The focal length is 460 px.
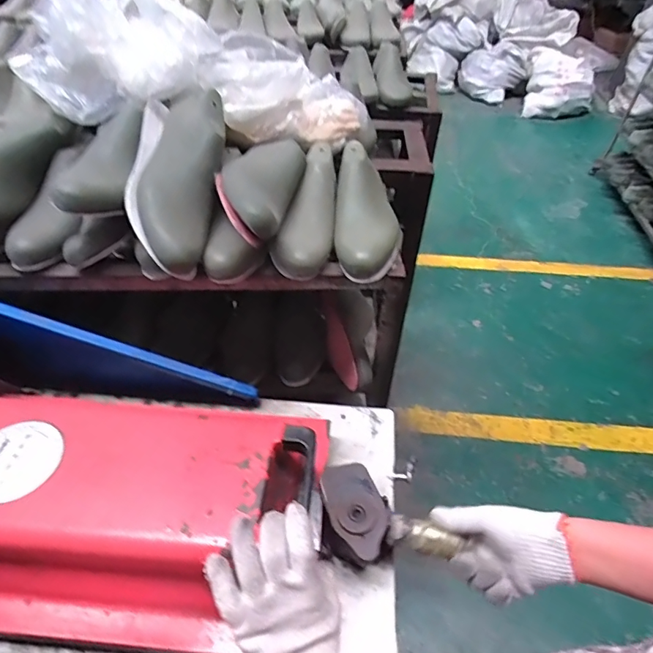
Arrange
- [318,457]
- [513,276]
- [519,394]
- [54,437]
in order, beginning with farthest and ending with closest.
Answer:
[513,276] > [519,394] > [318,457] > [54,437]

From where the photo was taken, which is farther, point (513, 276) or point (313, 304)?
point (513, 276)

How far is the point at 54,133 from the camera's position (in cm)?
66.6

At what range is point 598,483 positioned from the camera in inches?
61.60

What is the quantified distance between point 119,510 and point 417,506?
124.9 cm

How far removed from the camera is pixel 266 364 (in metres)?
0.807

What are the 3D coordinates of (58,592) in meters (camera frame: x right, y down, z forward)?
(-0.279, 0.277, 0.474)

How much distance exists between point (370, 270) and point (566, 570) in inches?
15.51

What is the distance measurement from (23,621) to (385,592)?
385mm

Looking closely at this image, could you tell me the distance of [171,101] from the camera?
71.7 centimetres

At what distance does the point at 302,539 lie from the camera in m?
0.428

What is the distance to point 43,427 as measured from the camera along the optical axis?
52.4 centimetres

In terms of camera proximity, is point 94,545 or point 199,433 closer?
point 94,545

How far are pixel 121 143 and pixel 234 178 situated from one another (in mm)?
191

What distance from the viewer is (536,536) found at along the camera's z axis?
1.500 ft

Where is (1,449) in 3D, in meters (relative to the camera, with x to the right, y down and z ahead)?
(-0.356, 0.136, 0.503)

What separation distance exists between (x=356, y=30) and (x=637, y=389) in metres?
1.721

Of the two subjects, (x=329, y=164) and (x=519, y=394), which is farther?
(x=519, y=394)

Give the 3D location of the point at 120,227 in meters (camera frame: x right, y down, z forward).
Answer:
(-0.270, -0.130, 0.604)

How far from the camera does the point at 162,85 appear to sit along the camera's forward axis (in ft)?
2.106

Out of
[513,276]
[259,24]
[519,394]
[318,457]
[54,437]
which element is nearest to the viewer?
[54,437]

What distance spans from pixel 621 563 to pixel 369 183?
55.4cm

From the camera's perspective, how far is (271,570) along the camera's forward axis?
41.5 cm
